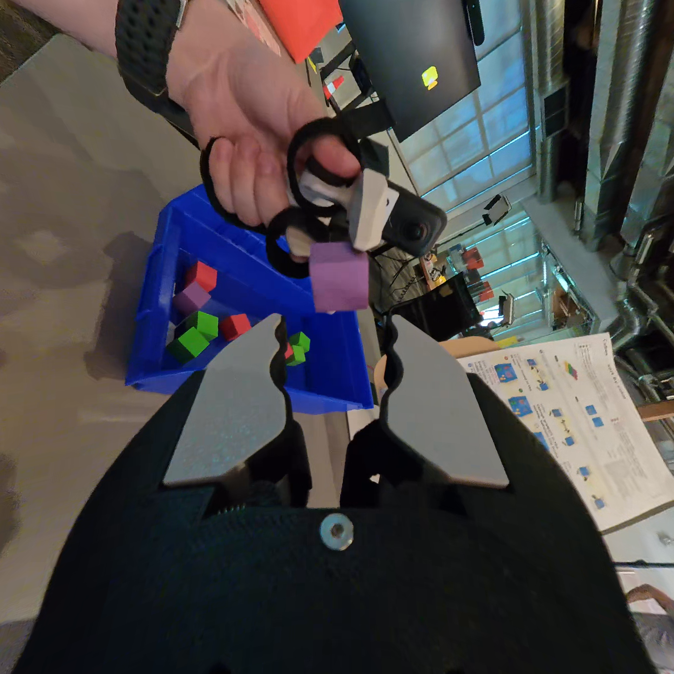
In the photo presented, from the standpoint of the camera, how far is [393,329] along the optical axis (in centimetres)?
11.5

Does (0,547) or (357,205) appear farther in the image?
(0,547)

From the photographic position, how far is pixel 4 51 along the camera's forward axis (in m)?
0.94

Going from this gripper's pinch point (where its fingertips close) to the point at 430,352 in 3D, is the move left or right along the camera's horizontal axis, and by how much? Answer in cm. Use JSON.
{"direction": "right", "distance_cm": 3.4}

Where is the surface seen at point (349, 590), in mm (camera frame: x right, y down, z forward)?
(2, 39, 43)

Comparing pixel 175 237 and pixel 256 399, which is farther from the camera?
pixel 175 237

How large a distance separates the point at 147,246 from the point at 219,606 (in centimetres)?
36.9

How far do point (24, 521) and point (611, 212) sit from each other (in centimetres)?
573.2

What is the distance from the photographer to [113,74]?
1.202 ft

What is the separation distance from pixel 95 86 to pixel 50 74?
50mm

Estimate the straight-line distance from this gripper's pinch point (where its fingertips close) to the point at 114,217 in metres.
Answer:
0.31

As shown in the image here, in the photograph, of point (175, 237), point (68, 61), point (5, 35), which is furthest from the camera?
point (5, 35)

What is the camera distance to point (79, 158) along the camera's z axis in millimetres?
291

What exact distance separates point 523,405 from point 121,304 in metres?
0.57

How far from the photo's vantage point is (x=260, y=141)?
19.7cm

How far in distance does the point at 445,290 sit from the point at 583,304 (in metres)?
4.25

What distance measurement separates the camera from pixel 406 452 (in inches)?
2.68

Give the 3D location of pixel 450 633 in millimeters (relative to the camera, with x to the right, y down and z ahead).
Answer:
(16, 41, 39)

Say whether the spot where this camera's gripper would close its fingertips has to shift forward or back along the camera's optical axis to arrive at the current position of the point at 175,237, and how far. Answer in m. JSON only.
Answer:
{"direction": "forward", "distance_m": 0.148}

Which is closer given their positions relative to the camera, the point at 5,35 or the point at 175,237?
the point at 175,237

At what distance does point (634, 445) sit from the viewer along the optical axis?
18.61 inches

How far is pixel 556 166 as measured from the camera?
4.69 metres

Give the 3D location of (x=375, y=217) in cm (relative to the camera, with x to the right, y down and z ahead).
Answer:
(1.8, -5.6, 13.3)

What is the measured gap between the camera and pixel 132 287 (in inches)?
11.40

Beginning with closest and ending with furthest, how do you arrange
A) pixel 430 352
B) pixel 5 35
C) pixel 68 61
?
pixel 430 352, pixel 68 61, pixel 5 35

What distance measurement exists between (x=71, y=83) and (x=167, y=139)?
4.19 inches

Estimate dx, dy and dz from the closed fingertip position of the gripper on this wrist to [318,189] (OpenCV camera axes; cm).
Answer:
(-1.1, -8.2, 2.7)
